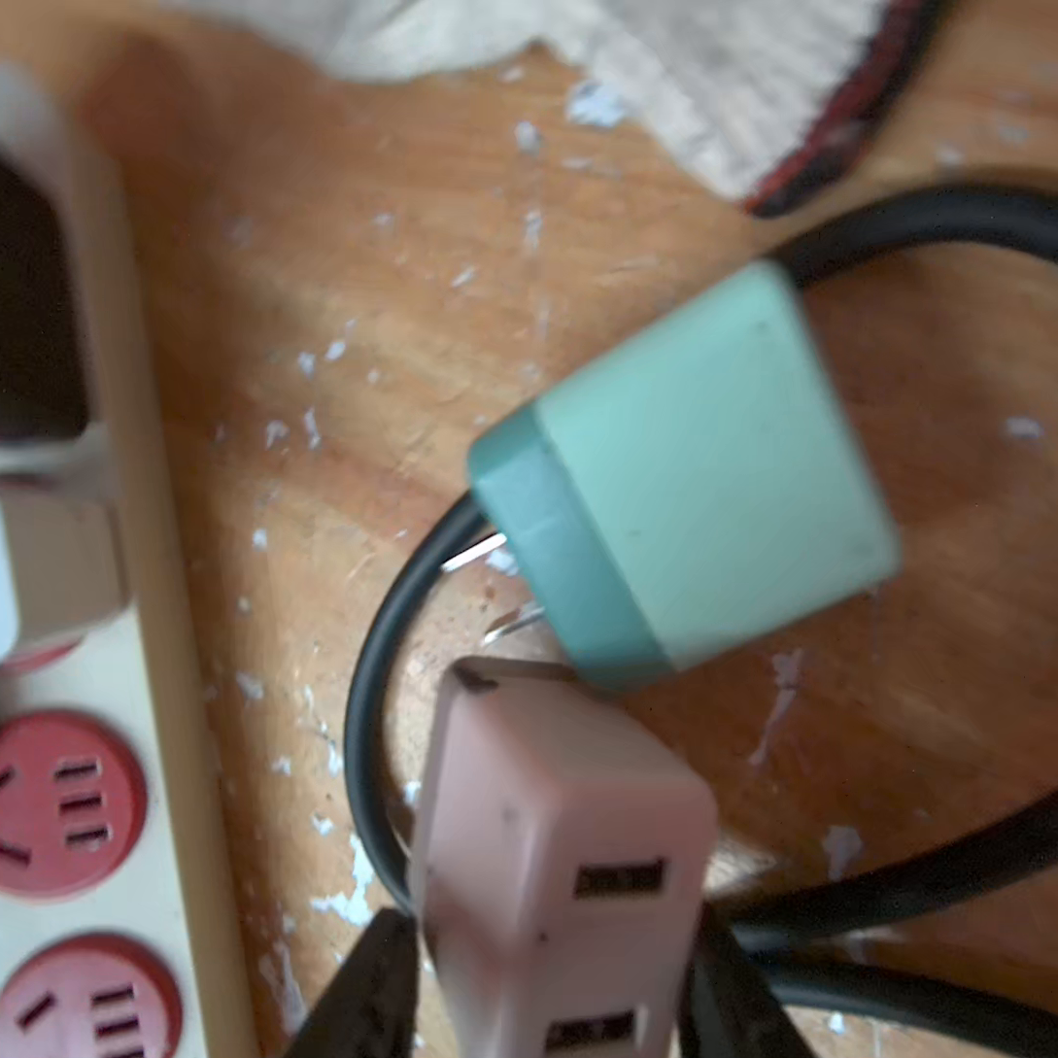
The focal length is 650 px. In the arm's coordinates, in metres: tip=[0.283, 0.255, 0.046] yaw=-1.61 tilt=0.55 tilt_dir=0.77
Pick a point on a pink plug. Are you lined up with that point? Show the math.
Pink plug: at (560, 860)
Where the gripper would land: (547, 942)
Gap right in the picture ≈ 0.008 m
Gap up in the picture ≈ 0.022 m
Picture right, in the arm's axes = (cos(yaw), sin(yaw)) = (cos(-1.61), sin(-1.61)) = (-0.039, -0.999)
Picture up, in the arm's axes = (-sin(yaw), cos(yaw)) = (0.999, -0.039)
Move = gap right × picture right + gap up × picture up = 0.008 × (-0.039, -0.999) + 0.022 × (0.999, -0.039) = (0.022, -0.009) m
Target = tip + move = (0.283, 0.255) + (0.022, -0.009) = (0.305, 0.246) m
Distance to move = √(0.022² + (-0.009)²) = 0.024 m
Lined up (within 0.02 m)? 0.024 ≥ 0.02, so no
